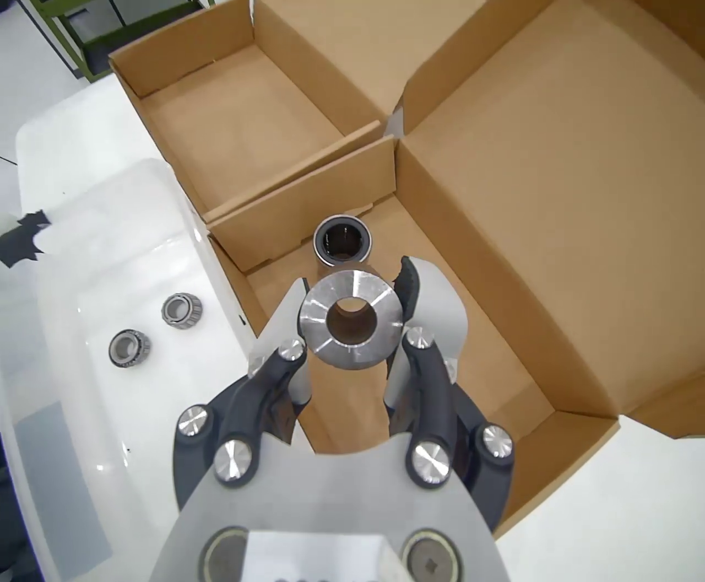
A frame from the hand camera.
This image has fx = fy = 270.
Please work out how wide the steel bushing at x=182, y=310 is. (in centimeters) 4.0 cm
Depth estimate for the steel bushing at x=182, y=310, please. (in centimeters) 27.7 cm
